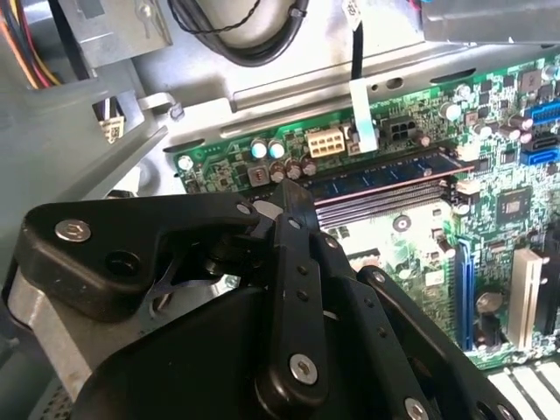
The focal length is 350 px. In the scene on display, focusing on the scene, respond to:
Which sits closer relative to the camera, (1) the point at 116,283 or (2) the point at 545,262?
(1) the point at 116,283

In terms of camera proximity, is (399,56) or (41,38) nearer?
(41,38)

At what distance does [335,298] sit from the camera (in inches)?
3.77

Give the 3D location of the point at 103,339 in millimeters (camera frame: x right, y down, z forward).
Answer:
(-32, 24, 63)

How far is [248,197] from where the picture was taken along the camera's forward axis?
196 millimetres

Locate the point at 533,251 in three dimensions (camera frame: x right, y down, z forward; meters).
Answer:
(0.171, 0.028, 0.230)

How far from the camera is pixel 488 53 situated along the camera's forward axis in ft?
0.61

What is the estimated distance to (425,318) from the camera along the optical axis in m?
0.10

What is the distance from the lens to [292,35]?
175mm

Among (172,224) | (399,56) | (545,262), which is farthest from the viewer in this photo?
(545,262)

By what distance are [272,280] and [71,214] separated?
47mm

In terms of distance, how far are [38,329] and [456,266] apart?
0.24 m

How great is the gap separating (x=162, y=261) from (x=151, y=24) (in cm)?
9.1

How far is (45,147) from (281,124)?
12.2 centimetres

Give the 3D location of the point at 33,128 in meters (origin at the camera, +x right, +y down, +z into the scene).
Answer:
(-0.067, -0.022, 0.093)

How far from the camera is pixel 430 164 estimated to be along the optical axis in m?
0.18

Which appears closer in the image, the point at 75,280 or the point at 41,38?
the point at 75,280

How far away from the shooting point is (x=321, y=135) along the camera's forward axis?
18.4 centimetres

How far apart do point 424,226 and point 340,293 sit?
0.15 metres

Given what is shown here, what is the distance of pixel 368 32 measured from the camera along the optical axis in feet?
0.60

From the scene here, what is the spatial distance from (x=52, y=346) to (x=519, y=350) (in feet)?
1.10

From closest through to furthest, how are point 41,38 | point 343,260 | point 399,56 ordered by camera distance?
point 343,260 < point 41,38 < point 399,56

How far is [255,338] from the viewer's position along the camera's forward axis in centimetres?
7.4
